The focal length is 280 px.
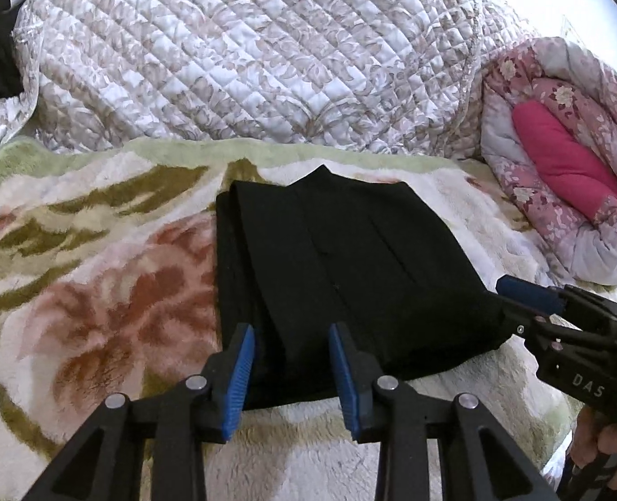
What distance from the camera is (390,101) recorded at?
1.330 feet

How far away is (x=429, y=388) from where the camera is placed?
0.512ft

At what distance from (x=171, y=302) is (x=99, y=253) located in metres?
0.10

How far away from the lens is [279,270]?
0.17 meters

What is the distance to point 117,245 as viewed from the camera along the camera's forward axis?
20.6 cm

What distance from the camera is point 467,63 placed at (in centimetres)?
37.3

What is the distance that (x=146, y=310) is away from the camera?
162 millimetres

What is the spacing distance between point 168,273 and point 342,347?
14.6 cm

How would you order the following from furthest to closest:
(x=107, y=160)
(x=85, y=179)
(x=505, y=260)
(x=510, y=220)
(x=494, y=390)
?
(x=510, y=220) → (x=505, y=260) → (x=107, y=160) → (x=85, y=179) → (x=494, y=390)

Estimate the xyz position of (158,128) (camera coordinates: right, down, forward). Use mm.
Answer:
(-216, -182, 334)

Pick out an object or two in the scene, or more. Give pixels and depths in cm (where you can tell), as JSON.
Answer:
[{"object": "rolled pink flowered quilt", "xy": [562, 164]}, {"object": "flowered fleece blanket", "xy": [91, 272], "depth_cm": 17.9}, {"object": "black pants", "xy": [338, 272], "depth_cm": 18.8}, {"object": "quilted beige cover", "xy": [248, 53], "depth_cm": 32.1}]

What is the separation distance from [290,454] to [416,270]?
0.514ft

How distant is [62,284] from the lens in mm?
156

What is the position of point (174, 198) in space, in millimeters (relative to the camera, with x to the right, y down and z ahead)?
(-139, -56, 262)

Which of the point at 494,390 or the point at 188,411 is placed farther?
the point at 494,390

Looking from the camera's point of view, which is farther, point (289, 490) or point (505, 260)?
point (505, 260)

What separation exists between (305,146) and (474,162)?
15.33 inches

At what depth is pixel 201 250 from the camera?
0.21 meters
